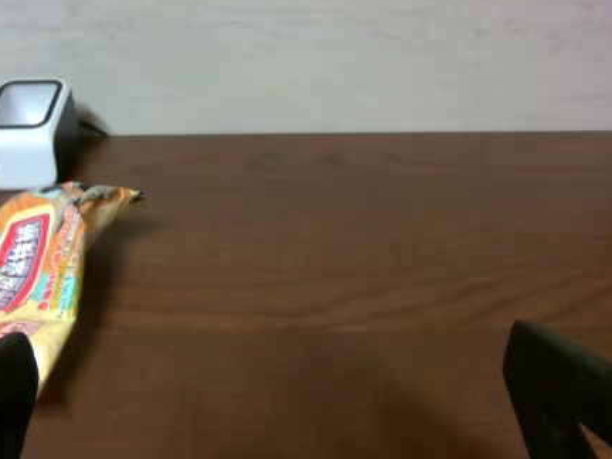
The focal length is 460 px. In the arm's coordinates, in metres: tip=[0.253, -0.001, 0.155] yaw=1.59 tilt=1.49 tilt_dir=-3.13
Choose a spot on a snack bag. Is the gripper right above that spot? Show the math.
Snack bag: at (7, 289)
Going straight down, the gripper lands: below the image
Gap right in the image ≈ -0.172 m
Gap up in the image ≈ 0.171 m
Image right, in the arm's axes = (cos(yaw), sin(yaw)) = (cos(1.59), sin(1.59)) = (-0.019, 1.000)
Image up, in the arm's axes = (-sin(yaw), cos(yaw)) = (-1.000, -0.019)
Move = gap right * image right + gap up * image up = -0.172 * (-0.019, 1.000) + 0.171 * (-1.000, -0.019) = (-0.168, -0.175) m
Goal = tip + move = (0.253, -0.001) + (-0.168, -0.175) = (0.085, -0.176) m
Distance to move = sqrt((-0.168)^2 + (-0.175)^2) = 0.243 m
Lined up (within 0.02 m)? 0.243 >= 0.02, so no
